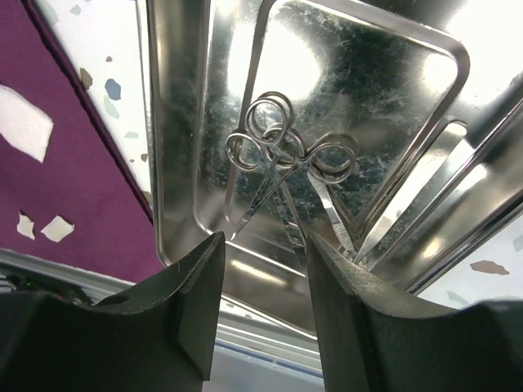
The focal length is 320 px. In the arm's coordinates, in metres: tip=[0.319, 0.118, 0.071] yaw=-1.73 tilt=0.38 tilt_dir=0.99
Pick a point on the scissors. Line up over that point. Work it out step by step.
Scissors: pixel (278, 156)
Going straight down, the gripper lands at: (299, 169)
Offset right in the image ~ -0.014 m
Offset up in the image ~ 0.006 m
Image right, in the arm's axes = (cos(yaw), sin(yaw)) = (cos(-1.73), sin(-1.73)) = (-0.159, -0.987)
Image up, in the arm's axes = (-sin(yaw), cos(yaw)) = (0.987, -0.159)
Move = offset right * image right + offset up * image up = -0.014 * (-0.159, -0.987) + 0.006 * (0.987, -0.159) = (0.008, 0.013) m
Goal = tip + move = (0.319, 0.118) + (0.008, 0.013) = (0.327, 0.131) m
Length of the move = sqrt(0.008**2 + 0.013**2) = 0.015 m
Lined up to begin with (within 0.02 m)? 0.015 < 0.02, so yes
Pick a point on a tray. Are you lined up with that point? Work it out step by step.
Tray: pixel (172, 122)
Going straight down, the gripper lands at: (299, 169)
Offset right in the image ~ -0.068 m
Offset up in the image ~ 0.029 m
Image right, in the arm's axes = (cos(yaw), sin(yaw)) = (cos(-1.73), sin(-1.73)) = (-0.159, -0.987)
Image up, in the arm's axes = (-sin(yaw), cos(yaw)) = (0.987, -0.159)
Move = offset right * image right + offset up * image up = -0.068 * (-0.159, -0.987) + 0.029 * (0.987, -0.159) = (0.039, 0.063) m
Goal = tip + move = (0.319, 0.118) + (0.039, 0.063) = (0.358, 0.181) m
Length of the move = sqrt(0.039**2 + 0.063**2) = 0.074 m
Lined up (within 0.02 m)? 0.074 >= 0.02, so no
